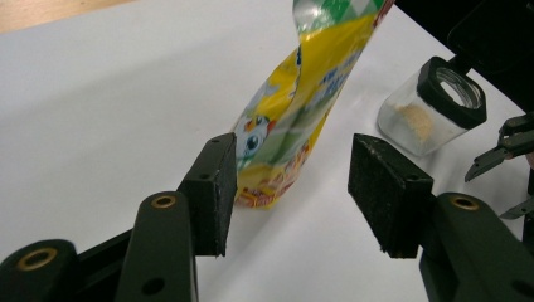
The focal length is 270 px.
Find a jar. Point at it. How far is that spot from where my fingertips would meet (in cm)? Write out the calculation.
Where the fingertips would meet: at (291, 155), depth ~ 11.2 cm
Jar: at (432, 110), depth ~ 27.8 cm
Forward = object depth - fingertip depth = 27.8 - 11.2 = 16.6 cm
Right of the fingertips ~ 15.9 cm
Down from the fingertips ~ -4.4 cm
Total distance = sqrt(forward**2 + right**2 + down**2) = sqrt(16.6**2 + 15.9**2 + (-4.4)**2) = 23.4 cm
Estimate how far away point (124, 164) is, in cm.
20.6
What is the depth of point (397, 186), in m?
0.074
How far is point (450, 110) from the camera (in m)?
0.268
